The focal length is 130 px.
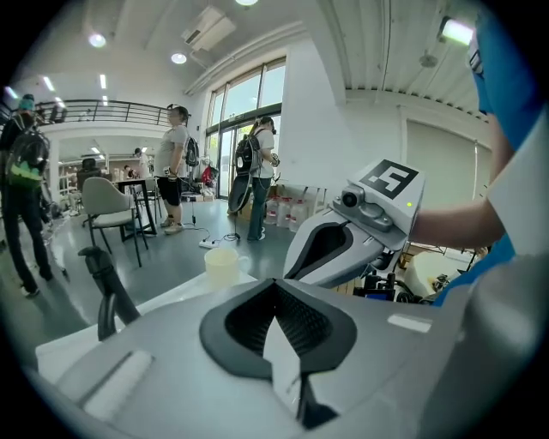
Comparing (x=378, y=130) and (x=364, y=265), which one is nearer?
(x=364, y=265)

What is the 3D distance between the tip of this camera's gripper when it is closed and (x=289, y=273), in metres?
0.017

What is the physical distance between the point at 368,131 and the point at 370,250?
262.0 centimetres

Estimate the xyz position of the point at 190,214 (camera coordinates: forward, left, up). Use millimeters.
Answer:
(2417, 1721, 17)

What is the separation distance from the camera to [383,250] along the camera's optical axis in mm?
107

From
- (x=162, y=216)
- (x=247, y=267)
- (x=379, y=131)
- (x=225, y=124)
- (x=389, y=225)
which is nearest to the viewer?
(x=389, y=225)

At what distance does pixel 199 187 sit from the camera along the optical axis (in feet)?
13.531

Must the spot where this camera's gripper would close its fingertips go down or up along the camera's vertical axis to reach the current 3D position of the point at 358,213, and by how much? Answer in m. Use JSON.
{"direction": "up", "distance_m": 0.055}

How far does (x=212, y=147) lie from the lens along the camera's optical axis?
419.3 cm

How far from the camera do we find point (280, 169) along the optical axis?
2703 mm

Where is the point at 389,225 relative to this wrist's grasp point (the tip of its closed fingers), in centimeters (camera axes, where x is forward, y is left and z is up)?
(0.0, -11.6, 4.3)

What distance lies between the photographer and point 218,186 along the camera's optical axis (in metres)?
4.338

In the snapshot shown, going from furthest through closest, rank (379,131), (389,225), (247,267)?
1. (379,131)
2. (247,267)
3. (389,225)

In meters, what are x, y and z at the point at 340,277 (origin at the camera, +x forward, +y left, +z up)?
(0.108, -0.063, -0.059)

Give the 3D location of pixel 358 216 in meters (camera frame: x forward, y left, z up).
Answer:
(0.140, -0.102, -0.001)

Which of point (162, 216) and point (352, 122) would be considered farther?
point (162, 216)

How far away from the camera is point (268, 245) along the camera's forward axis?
1.627 meters

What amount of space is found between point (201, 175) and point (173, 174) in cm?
293.2

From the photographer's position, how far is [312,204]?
2041mm

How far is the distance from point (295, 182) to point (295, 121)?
50.78 inches

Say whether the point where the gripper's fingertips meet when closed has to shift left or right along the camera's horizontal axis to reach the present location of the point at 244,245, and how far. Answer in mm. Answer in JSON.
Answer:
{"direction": "left", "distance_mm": 365}

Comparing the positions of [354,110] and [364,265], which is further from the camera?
[354,110]

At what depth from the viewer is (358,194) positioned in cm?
13.6

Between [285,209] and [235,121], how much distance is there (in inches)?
132.82

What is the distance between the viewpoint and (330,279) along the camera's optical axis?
0.106 meters

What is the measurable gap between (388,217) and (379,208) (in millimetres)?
14

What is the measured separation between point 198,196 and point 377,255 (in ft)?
14.868
